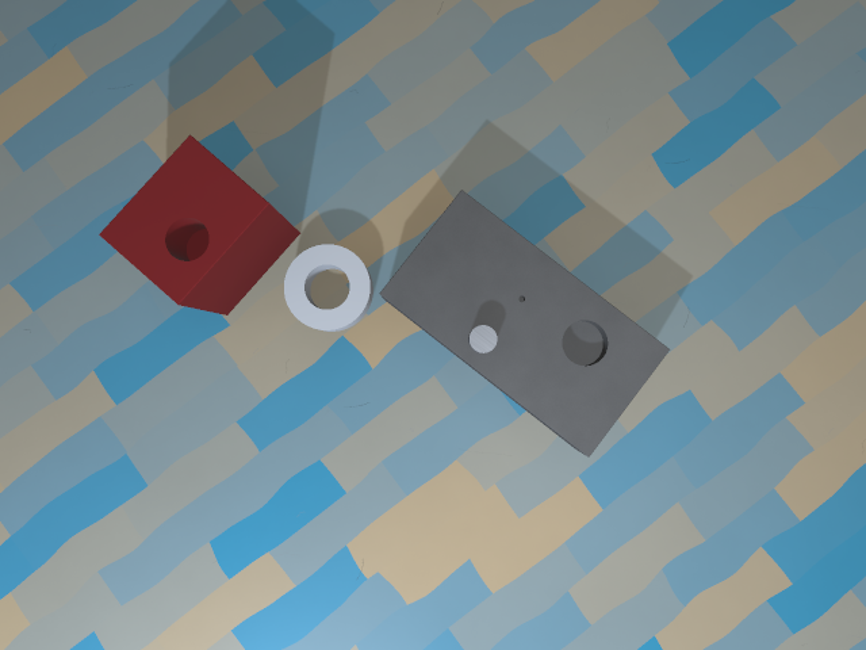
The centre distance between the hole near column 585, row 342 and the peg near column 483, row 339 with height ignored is 0.07 m.
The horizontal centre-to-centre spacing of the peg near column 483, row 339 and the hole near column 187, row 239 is 0.19 m.
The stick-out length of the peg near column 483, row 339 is 0.01 m.
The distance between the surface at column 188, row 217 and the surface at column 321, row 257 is 0.09 m.
